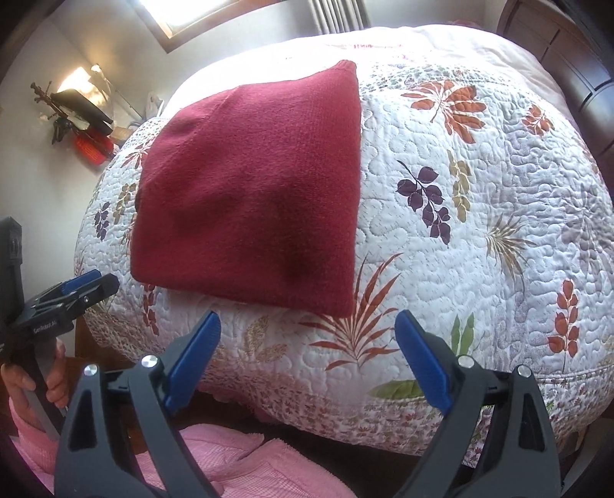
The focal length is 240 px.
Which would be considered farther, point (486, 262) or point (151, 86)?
point (151, 86)

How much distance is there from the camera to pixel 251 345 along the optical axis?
0.205 meters

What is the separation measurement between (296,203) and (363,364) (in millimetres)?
146

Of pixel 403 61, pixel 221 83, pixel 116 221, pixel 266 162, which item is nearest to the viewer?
pixel 266 162

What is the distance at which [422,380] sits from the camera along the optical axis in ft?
0.266

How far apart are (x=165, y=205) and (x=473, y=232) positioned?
34.9 centimetres

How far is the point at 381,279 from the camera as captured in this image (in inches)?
7.88

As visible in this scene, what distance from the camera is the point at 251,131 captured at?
0.197 m

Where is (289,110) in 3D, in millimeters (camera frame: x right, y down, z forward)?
(-18, -135, 195)

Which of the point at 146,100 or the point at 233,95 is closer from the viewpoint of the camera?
the point at 233,95

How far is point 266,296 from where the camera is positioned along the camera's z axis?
184 mm

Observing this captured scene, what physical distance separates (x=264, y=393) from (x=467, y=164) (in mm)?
408

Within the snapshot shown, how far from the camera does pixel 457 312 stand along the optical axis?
0.636ft

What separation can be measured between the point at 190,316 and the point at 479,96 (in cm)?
52.7

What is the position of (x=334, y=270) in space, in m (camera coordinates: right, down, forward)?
(0.019, 0.014, 0.177)

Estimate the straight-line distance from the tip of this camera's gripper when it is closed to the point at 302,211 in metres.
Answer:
0.081

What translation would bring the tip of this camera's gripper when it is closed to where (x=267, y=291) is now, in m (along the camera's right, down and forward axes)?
(-0.033, -0.005, 0.054)

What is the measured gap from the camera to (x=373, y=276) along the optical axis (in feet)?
0.661

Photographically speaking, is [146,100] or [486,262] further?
[146,100]

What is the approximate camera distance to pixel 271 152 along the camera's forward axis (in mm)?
184

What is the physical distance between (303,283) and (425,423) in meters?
0.207

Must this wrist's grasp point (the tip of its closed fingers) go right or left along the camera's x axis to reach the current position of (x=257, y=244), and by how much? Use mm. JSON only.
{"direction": "left", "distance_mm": 41}

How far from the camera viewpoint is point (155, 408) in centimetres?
4.8

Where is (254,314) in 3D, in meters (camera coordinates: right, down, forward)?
(-0.050, 0.058, 0.209)

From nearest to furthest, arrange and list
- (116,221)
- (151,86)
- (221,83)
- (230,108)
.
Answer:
1. (230,108)
2. (116,221)
3. (221,83)
4. (151,86)

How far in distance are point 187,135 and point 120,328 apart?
0.377 m

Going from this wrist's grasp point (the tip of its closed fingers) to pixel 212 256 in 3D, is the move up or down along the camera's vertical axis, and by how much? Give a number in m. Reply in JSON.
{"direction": "up", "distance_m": 0.033}
